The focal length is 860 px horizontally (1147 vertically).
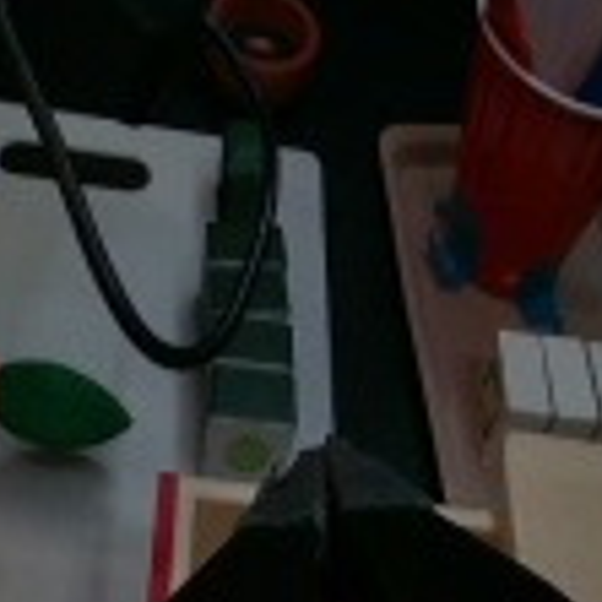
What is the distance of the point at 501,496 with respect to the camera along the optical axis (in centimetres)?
28.6

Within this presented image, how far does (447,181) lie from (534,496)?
0.925ft

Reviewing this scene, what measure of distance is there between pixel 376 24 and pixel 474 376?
260mm

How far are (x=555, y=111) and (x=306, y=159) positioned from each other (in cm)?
16.9

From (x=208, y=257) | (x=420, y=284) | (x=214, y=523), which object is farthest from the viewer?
(x=420, y=284)

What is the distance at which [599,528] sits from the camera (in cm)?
27.8

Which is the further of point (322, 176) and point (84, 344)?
point (322, 176)

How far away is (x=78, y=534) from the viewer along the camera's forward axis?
0.35 m

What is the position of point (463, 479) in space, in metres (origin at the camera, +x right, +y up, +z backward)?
(0.078, -0.065, -0.409)

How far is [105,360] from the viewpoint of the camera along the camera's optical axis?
16.11 inches

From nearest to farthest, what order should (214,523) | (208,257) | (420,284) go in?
1. (214,523)
2. (208,257)
3. (420,284)

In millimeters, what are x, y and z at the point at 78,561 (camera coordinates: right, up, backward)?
(-92, -81, -348)

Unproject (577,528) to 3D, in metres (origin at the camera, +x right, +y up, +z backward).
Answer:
(0.090, -0.056, -0.276)

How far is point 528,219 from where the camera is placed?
1.474 feet

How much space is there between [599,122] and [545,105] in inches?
1.01

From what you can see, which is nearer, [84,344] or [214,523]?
[214,523]

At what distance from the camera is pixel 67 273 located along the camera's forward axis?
1.428 feet

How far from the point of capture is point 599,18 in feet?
1.51

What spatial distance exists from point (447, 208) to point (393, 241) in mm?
34

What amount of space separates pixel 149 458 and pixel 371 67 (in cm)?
30.3

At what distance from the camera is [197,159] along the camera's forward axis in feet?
1.66

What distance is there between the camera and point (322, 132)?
0.55 meters
